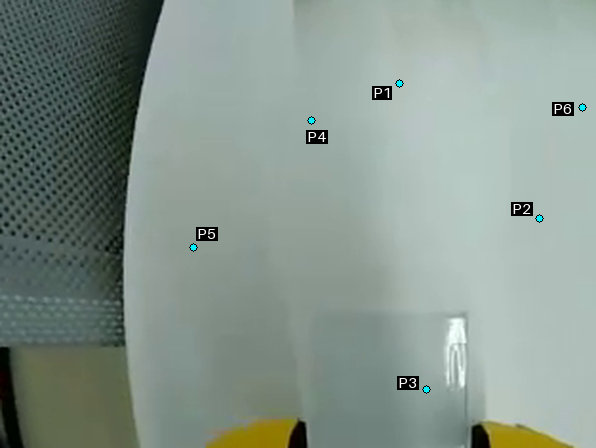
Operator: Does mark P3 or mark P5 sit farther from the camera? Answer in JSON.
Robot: {"result": "mark P5"}
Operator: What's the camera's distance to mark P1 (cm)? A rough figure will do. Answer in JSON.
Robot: {"result_cm": 14}
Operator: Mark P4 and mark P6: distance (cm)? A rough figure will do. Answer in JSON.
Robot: {"result_cm": 11}
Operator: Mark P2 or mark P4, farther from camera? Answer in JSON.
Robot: {"result": "mark P4"}
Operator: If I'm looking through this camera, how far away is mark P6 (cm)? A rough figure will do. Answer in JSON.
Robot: {"result_cm": 12}
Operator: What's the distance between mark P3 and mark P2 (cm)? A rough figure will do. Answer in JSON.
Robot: {"result_cm": 7}
